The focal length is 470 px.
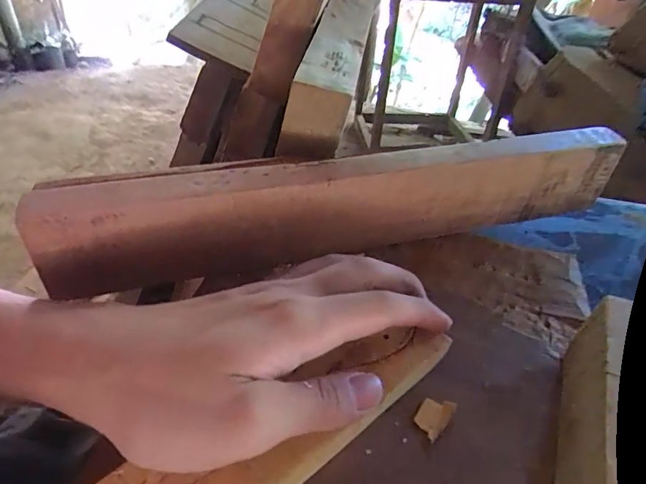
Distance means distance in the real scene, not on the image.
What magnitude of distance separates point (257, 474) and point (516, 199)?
0.23m

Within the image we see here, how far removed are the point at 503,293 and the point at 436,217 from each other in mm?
59

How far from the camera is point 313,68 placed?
0.29m

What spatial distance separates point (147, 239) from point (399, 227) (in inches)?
5.60

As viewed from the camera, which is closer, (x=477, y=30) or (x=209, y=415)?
(x=209, y=415)

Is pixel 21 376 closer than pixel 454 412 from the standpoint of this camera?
Yes

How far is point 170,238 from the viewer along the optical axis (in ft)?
0.79

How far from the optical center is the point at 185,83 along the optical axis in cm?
242.2

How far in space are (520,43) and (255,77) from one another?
154.8 centimetres

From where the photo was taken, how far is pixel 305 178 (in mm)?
246

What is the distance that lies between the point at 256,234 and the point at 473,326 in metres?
0.13

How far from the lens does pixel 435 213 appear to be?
28.5 centimetres

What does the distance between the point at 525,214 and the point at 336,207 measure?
5.56 inches

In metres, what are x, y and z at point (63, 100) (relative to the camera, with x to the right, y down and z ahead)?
(-1.192, -0.647, 2.149)

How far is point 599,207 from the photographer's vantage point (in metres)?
0.38

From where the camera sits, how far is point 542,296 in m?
0.27

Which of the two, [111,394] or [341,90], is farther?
[341,90]

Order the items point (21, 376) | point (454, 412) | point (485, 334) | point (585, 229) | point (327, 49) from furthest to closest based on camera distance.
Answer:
1. point (585, 229)
2. point (327, 49)
3. point (485, 334)
4. point (454, 412)
5. point (21, 376)

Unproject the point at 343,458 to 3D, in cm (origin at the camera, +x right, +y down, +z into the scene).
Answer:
(0.8, 9.2, 19.7)

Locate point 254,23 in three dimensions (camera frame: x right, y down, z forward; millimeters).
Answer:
(-94, -300, 644)

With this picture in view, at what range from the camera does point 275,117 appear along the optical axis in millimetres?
379

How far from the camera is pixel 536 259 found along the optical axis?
0.960 ft

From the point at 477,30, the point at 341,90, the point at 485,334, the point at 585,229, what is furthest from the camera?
the point at 477,30
